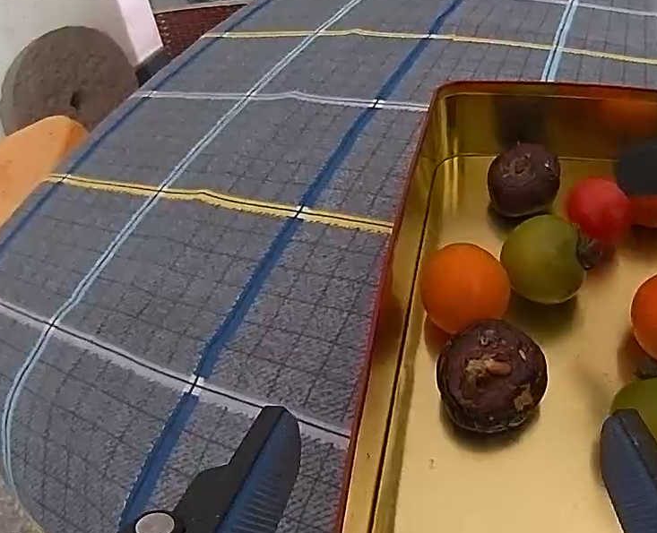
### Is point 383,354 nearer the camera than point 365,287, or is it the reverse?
Point 383,354.

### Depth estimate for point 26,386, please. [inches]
10.0 in.

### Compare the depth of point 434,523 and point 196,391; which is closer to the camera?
Point 434,523.

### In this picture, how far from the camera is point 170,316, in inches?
10.4 in.

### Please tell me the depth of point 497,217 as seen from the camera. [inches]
10.3 in.

